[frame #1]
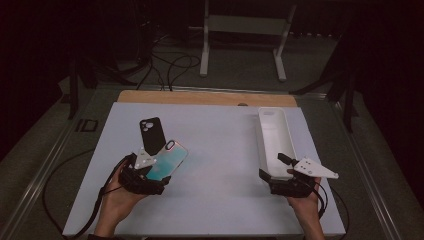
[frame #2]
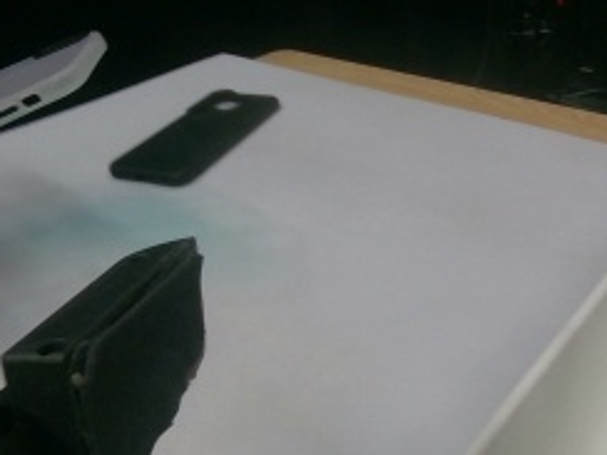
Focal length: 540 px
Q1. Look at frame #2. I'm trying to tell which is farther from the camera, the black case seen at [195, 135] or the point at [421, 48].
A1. point at [421, 48]

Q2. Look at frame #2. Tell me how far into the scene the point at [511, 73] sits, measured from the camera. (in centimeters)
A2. 166.3

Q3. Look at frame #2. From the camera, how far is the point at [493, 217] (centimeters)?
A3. 33.6

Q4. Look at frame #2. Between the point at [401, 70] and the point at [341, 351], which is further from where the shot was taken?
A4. point at [401, 70]

